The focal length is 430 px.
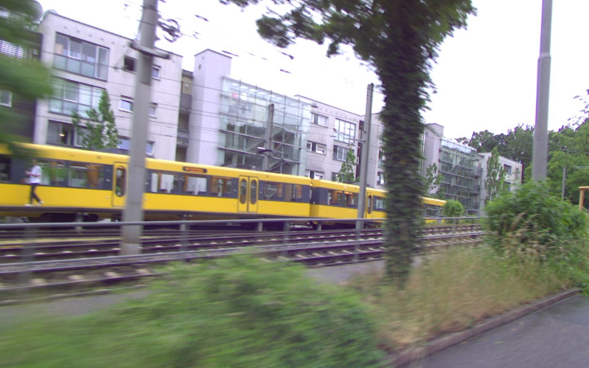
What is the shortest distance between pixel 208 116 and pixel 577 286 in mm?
28998

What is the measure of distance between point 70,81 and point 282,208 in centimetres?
2421

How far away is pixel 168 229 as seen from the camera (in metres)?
20.5

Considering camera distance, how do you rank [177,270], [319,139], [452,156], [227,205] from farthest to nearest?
[452,156], [319,139], [227,205], [177,270]

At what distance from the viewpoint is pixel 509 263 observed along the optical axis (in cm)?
708

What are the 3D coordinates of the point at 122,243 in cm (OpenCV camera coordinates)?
(-406, 136, 984)

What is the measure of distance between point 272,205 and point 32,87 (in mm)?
23884

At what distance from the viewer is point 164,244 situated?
1306 centimetres

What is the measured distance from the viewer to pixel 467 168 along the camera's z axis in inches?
2480

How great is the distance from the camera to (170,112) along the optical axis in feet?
104

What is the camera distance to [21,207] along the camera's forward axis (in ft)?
53.0

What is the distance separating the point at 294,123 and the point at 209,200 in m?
19.0

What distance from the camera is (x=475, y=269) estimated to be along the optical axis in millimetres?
6887

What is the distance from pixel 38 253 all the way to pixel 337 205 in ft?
74.6

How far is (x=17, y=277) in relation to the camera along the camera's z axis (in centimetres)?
740

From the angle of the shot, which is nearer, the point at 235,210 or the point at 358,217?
the point at 358,217

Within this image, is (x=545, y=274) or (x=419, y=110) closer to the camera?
(x=419, y=110)

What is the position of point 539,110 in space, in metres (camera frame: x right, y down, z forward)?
(5.21, -1.49, 9.44)

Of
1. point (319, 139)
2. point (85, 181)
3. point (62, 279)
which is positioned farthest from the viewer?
point (319, 139)

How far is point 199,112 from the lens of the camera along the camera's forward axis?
3322 cm

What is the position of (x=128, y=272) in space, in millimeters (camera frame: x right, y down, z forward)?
(-3412, 1748, 8580)

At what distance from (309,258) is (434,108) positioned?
507cm

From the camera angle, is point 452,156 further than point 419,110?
Yes
